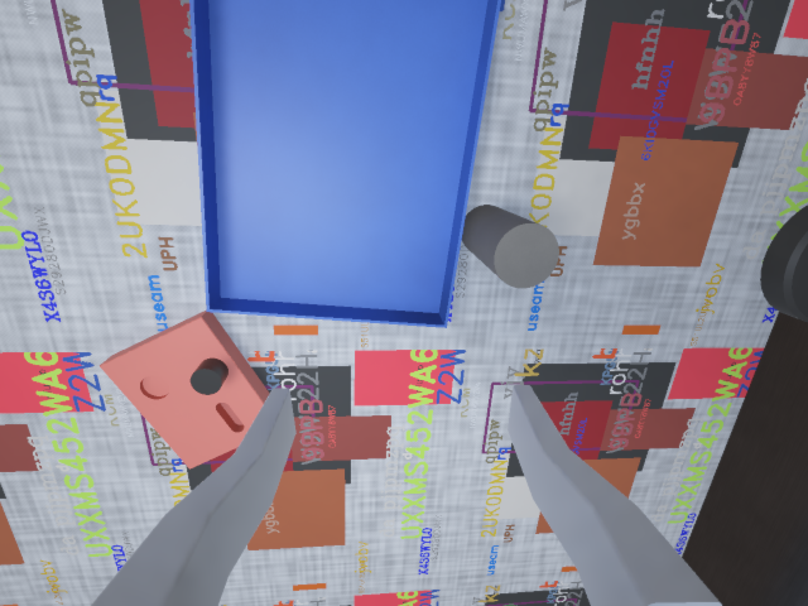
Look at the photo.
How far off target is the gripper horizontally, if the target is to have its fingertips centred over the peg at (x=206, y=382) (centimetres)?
11.9
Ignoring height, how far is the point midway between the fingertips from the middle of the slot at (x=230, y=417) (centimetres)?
13.4
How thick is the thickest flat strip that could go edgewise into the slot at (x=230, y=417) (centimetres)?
0.9
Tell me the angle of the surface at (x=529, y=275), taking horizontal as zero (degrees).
0
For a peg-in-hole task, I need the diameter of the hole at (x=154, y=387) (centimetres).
1.8
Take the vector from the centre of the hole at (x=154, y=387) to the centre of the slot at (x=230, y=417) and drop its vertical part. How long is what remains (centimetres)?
5.0
